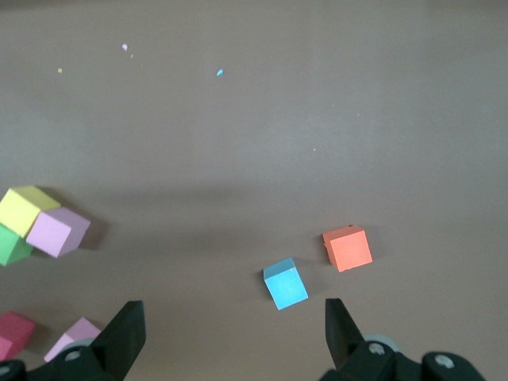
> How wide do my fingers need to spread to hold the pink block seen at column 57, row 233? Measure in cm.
My estimate is 8.2 cm.
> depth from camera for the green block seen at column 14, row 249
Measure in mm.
531 mm or so.
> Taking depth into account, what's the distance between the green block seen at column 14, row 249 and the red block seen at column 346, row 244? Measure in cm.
Around 57.7 cm.
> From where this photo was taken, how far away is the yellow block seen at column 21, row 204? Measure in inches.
That's 20.5 in.
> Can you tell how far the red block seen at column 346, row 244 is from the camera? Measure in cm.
That's 52.8 cm.
